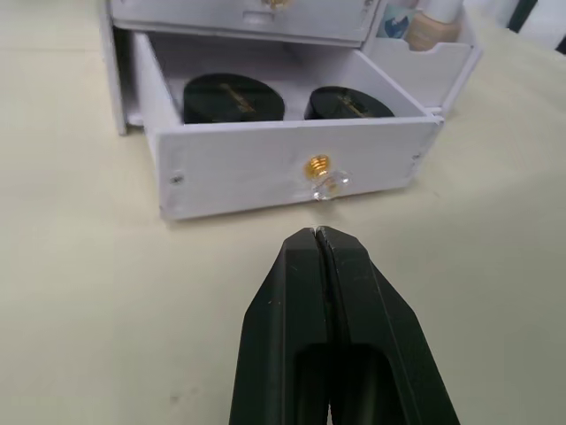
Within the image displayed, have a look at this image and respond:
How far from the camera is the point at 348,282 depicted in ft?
0.221

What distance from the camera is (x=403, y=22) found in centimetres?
28.6

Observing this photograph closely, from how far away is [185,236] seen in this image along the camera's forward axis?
17.7 centimetres

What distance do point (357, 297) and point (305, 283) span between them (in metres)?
0.010

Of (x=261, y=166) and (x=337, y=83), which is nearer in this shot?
(x=261, y=166)

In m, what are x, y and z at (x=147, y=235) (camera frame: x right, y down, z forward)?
(-0.066, 0.014, 0.173)

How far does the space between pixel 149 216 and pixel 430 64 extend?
26.7 cm

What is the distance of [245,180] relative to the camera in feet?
0.559

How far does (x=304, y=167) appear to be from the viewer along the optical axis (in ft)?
0.584

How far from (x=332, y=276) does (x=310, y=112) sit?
0.160 metres

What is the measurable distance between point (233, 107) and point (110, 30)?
0.242 ft

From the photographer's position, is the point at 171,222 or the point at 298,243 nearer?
the point at 298,243

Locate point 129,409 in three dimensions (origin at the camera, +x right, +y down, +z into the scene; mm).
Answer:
(-55, 74, 126)

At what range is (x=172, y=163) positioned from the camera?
0.149 metres

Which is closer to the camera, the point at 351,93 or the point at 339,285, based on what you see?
the point at 339,285

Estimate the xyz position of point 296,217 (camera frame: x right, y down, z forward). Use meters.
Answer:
(0.009, 0.006, 0.203)

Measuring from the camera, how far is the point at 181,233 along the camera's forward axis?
0.178 meters

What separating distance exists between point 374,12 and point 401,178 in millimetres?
113

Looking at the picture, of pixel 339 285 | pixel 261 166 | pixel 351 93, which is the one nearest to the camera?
pixel 339 285

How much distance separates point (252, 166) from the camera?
165 millimetres

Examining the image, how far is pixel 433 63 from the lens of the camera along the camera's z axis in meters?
0.303

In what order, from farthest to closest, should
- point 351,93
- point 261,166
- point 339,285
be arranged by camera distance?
point 351,93
point 261,166
point 339,285

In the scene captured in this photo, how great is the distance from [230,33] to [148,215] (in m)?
0.111
